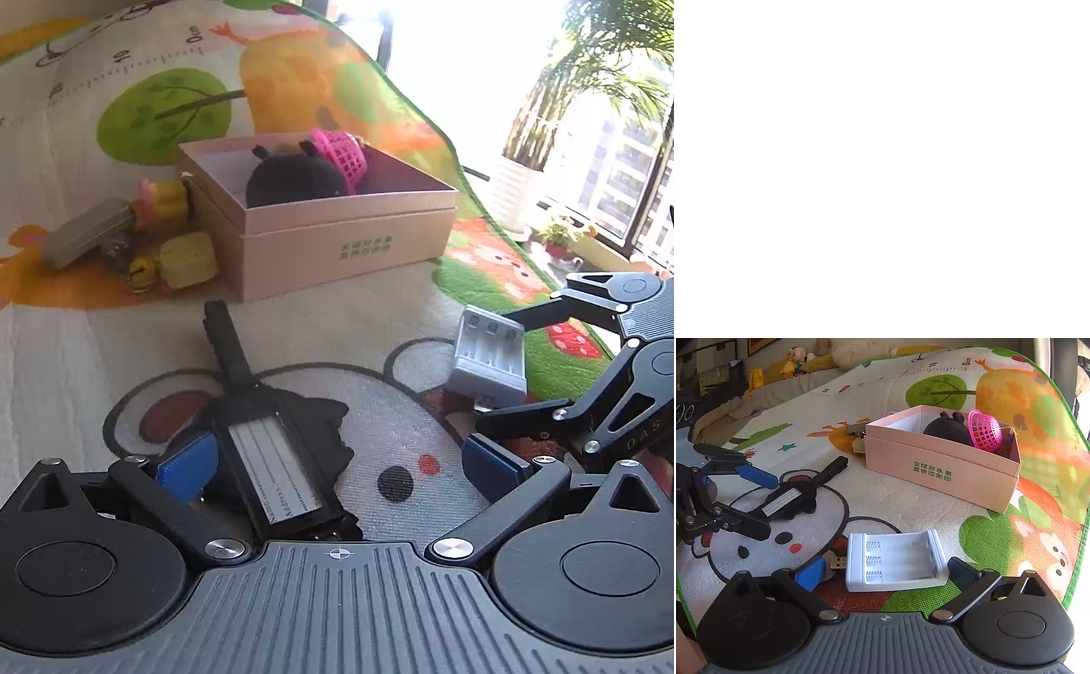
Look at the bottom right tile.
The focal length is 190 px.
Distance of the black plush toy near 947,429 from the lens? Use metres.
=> 0.246 m
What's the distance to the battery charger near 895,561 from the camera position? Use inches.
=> 5.4 in
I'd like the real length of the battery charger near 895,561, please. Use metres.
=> 0.070 m
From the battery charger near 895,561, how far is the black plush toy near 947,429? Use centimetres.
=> 20.4 cm
